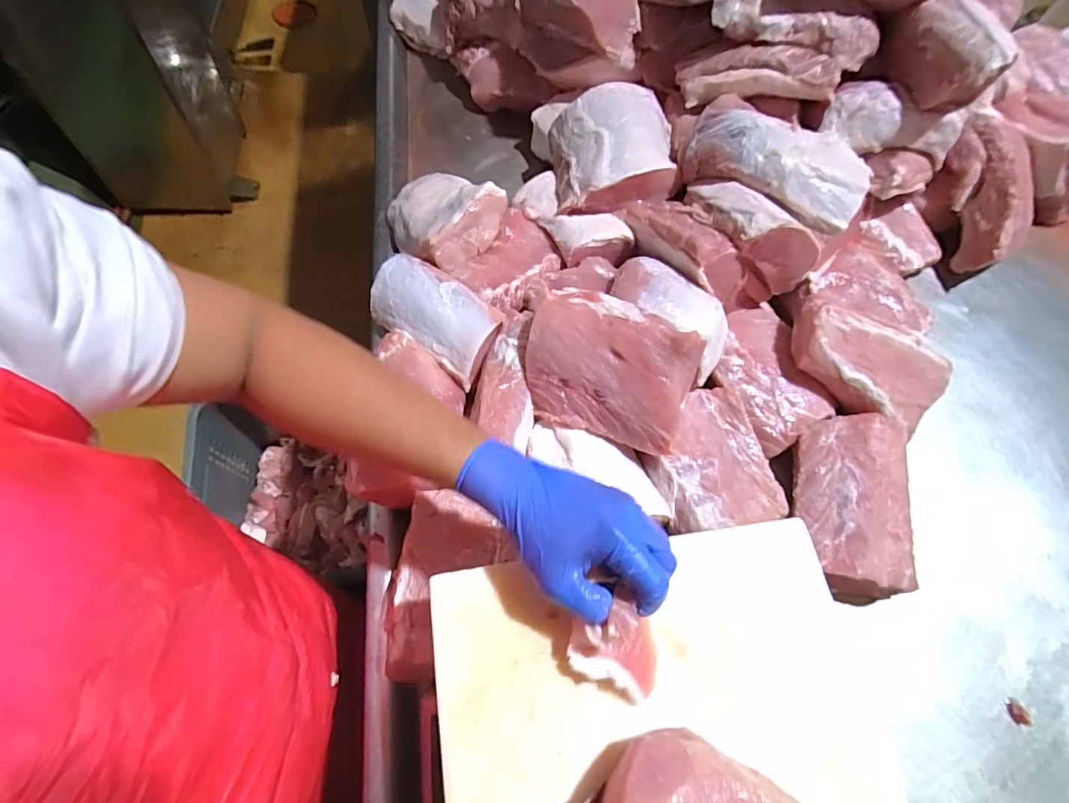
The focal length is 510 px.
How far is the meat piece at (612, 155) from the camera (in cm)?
63.0
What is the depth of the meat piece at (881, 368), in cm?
54.6
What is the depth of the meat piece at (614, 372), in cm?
50.7
